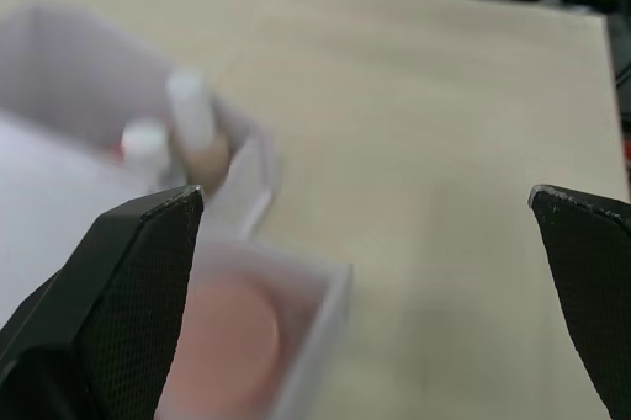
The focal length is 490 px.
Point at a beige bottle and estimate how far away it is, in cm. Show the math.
Pixel: (203, 147)
Endpoints: (176, 140), (214, 125)
Span in the image = √((214 - 176)² + (140 - 125)²) = 41 px
Real span ≈ 2.6 cm
Distance from the camera = focal length × real span / span in the image = 490 × 2.6 / 41 = 31.1 cm
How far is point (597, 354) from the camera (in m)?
0.078
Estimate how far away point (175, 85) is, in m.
0.295
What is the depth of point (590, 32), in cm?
59.8
